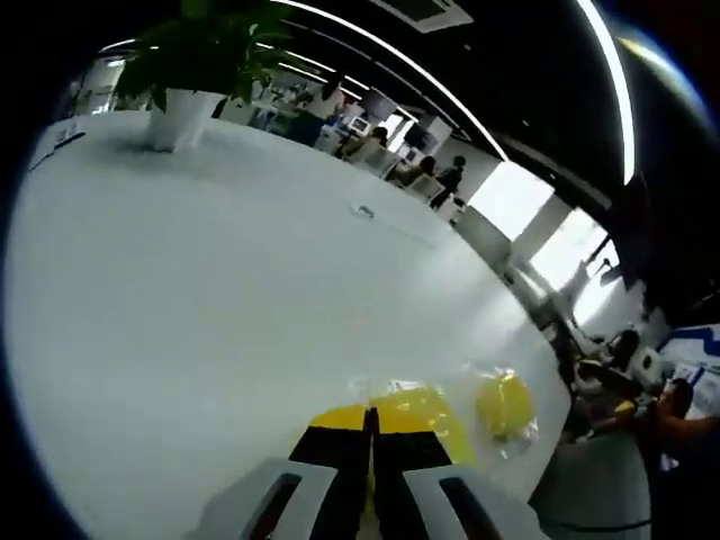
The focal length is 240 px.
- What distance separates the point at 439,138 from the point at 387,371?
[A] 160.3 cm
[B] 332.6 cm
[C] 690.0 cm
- C
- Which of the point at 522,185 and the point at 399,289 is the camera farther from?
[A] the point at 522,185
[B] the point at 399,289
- A
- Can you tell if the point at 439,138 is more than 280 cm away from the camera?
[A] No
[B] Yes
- B
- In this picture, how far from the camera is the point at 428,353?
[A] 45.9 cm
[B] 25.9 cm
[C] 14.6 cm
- B
